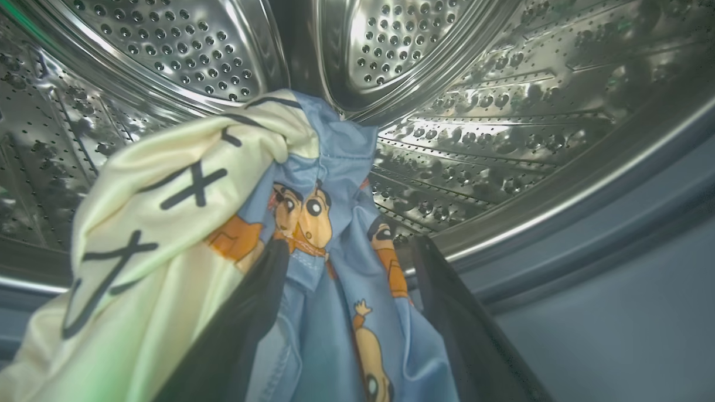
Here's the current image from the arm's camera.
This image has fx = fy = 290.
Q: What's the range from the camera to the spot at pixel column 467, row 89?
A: approximately 322 mm
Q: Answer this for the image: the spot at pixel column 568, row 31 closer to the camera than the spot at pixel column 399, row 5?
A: yep
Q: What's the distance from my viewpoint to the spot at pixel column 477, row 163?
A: approximately 276 mm
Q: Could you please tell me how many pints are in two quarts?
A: Four pints
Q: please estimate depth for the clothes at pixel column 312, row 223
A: approximately 135 mm
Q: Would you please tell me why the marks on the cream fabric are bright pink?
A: The marks on the cream fabric are actually dark, not bright pink.
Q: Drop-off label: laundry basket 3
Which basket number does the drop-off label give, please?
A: Basket 3
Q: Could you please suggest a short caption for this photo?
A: Gripper reaching for printed fabric in a drum
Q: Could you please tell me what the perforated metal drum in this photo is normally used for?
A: It is normally used to tumble laundry while it is being washed or dried.
